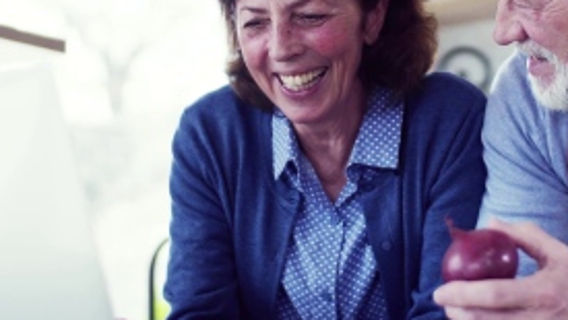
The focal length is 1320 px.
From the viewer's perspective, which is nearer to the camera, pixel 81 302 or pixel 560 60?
pixel 81 302

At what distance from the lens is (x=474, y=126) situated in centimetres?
178

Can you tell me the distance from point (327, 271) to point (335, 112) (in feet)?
0.74

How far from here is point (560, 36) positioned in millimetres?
1550

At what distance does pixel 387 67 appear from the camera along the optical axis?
1885 mm

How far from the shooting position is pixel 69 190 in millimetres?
1032

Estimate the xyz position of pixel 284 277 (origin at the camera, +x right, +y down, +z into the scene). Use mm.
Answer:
(0, 160, 1807)

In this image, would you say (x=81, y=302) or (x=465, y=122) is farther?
(x=465, y=122)

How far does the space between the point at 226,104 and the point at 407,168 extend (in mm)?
308

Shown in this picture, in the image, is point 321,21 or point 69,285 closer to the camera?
point 69,285

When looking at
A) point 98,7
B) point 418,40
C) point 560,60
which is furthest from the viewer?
point 98,7

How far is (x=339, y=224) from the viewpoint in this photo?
1.80 metres

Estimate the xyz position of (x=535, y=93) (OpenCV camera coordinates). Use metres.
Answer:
(0.31, -0.08, 1.62)

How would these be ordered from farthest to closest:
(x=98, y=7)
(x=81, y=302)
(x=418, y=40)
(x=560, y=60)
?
1. (x=98, y=7)
2. (x=418, y=40)
3. (x=560, y=60)
4. (x=81, y=302)

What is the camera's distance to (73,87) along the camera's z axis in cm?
370

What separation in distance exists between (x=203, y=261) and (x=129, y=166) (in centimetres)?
213

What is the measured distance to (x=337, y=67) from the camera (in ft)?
5.99

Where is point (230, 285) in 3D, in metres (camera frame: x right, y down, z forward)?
(-0.07, 0.17, 1.80)

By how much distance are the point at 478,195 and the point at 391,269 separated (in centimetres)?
15

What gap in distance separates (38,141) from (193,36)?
313 cm

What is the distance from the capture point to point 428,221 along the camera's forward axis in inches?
67.6

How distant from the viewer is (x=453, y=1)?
160 inches

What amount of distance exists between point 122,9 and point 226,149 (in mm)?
2086
